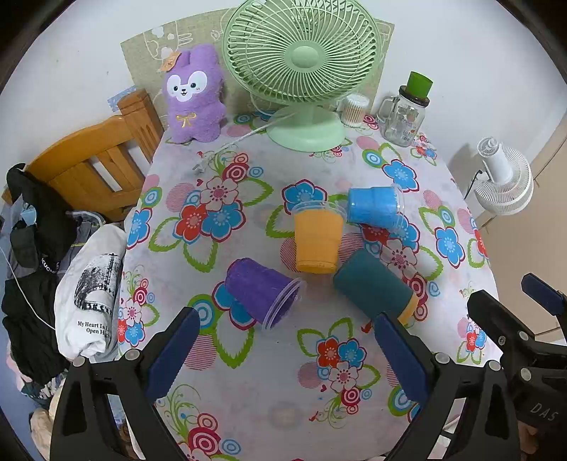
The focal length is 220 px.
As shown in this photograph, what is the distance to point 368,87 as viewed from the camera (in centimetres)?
41.5

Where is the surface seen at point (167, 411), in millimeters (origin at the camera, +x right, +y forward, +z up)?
(-170, 212, -236)

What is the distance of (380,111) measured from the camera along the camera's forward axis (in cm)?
41.7

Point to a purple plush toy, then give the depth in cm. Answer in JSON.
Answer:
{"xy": [195, 98], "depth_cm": 32.7}

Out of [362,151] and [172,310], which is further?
[362,151]

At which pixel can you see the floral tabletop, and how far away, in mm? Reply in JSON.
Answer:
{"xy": [212, 255], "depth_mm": 315}

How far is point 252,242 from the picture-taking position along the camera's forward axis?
324mm

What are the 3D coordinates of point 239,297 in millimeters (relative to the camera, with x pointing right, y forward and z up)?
(-54, 245, -59)

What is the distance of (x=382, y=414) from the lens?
218 mm

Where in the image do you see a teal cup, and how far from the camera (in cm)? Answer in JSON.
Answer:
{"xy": [370, 288], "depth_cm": 24.6}

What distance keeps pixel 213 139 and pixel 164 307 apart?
0.358m

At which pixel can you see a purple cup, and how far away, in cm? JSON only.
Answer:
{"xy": [263, 292], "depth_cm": 22.8}

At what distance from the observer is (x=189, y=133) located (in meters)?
0.391

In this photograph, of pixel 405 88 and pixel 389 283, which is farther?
pixel 405 88

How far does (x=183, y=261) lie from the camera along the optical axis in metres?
0.309

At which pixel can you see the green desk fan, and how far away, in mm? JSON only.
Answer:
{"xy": [301, 67], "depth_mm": 212}

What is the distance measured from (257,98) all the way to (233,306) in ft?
1.543

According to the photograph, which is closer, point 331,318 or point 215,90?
point 331,318

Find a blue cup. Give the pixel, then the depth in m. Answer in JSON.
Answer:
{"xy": [374, 209], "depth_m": 0.291}

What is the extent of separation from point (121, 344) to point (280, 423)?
268mm

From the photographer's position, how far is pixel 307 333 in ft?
0.890

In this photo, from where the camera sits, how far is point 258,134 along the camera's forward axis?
16.96 inches

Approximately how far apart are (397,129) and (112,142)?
2.380 ft
